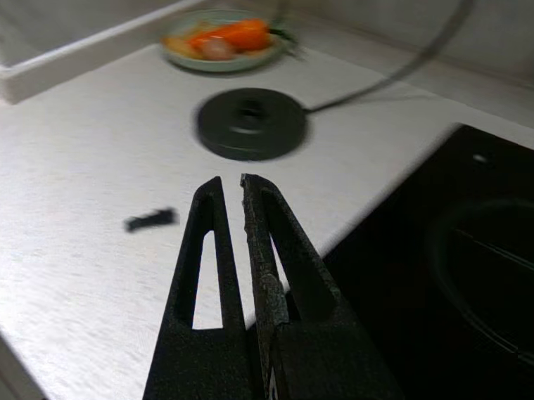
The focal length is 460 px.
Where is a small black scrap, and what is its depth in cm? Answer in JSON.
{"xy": [163, 217], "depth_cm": 33.6}
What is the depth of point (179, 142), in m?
0.402
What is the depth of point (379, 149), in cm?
41.3
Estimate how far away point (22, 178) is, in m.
0.374
